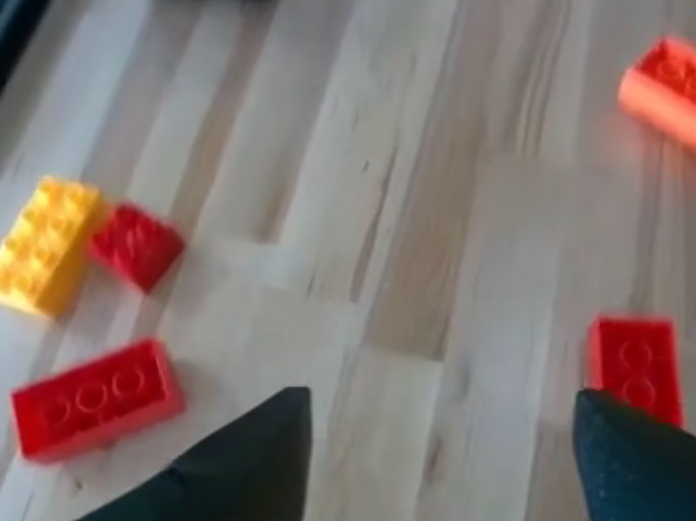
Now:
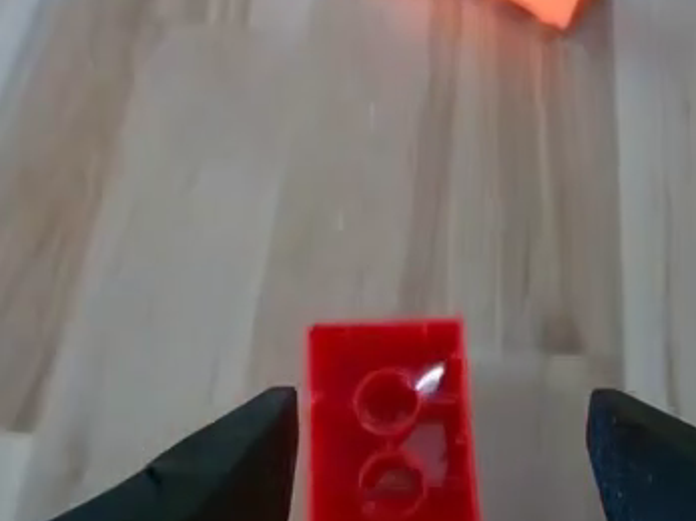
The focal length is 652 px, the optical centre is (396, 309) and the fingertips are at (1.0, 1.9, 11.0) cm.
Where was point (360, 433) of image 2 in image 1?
[623, 370]
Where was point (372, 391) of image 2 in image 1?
[628, 351]
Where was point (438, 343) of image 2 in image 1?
[659, 332]
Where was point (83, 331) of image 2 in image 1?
[463, 313]
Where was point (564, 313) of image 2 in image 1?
out of view
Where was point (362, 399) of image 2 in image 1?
[623, 354]
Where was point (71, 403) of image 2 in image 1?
[461, 348]
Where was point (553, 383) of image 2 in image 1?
out of view
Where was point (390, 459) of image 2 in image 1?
[637, 384]
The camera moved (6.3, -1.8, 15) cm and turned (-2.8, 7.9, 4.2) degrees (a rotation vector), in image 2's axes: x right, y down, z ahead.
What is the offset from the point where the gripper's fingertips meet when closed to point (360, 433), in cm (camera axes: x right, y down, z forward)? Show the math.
In image 1: (623, 370)
Lens distortion: small
Corrected for the turn = (623, 370) rotated by (2.8, -7.9, -4.2) degrees = (528, 323)
Shift in x = 528 − 360 = 168 px
Pixels from centre = 528 − 396 = 132 px
Depth = (focal length × move right − pixels from centre × move ahead) ÷ shift = (652 × 6.3 − 132 × 15) ÷ 168 = (4107.6 − 1980) ÷ 168 = 2127.6 ÷ 168 = 12.7 cm
Right of the camera = (x − centre x) × depth ÷ focal length = (360 − 396) × 12.7 ÷ 652 = -0.7 cm
Down from the camera = (y − centre y) × depth ÷ focal length = (433 − 309) × 12.7 ÷ 652 = 2.4 cm
Offset = (right, down, depth) − fingertips = (-0.7, 2.4, 12.7) − (1.0, 1.9, 11.0) = (-1.7, 0.5, 1.7) cm
Between the fingers? maybe
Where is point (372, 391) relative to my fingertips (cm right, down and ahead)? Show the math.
In image 1: (628, 351)
Lens distortion: small
Corrected for the turn = (628, 351) rotated by (2.8, -7.9, -4.2) degrees = (532, 305)
Shift in x = 532 − 372 = 160 px
Pixels from centre = 532 − 396 = 136 px
Depth = (focal length × move right − pixels from centre × move ahead) ÷ shift = (652 × 6.3 − 136 × 15) ÷ 160 = (4107.6 − 2040) ÷ 160 = 2067.6 ÷ 160 = 12.9 cm
Right of the camera = (x − centre x) × depth ÷ focal length = (372 − 396) × 12.9 ÷ 652 = -0.5 cm
Down from the camera = (y − centre y) × depth ÷ focal length = (391 − 309) × 12.9 ÷ 652 = 1.6 cm
Offset = (right, down, depth) − fingertips = (-0.5, 1.6, 12.9) − (1.0, 1.9, 11.0) = (-1.5, -0.3, 1.9) cm
Between the fingers? no
